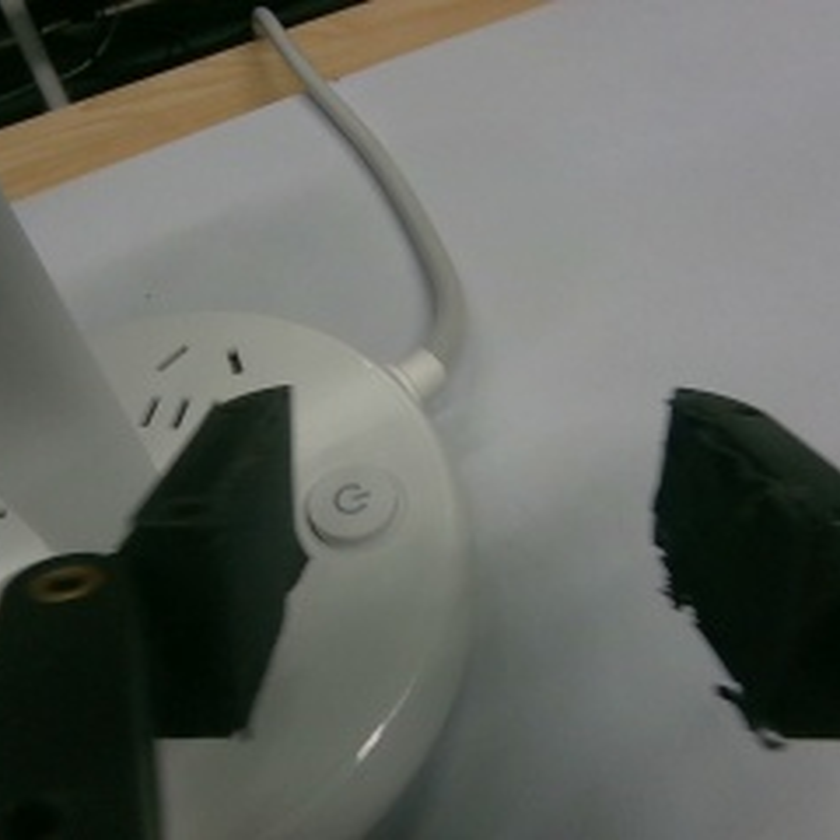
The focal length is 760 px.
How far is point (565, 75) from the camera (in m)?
0.275
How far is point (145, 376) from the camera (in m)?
0.157
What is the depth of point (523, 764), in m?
0.133
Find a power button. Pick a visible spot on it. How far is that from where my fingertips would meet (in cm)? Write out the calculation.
Where the fingertips would meet: at (474, 471), depth: about 11.4 cm
Power button: at (355, 495), depth: about 13.5 cm
Forward = object depth - fingertip depth = 13.5 - 11.4 = 2.1 cm
Right of the fingertips: about -1.9 cm
Down from the fingertips: about 0.6 cm
Distance = sqrt(forward^2 + right^2 + down^2) = sqrt(2.1^2 + (-1.9)^2 + 0.6^2) = 2.9 cm
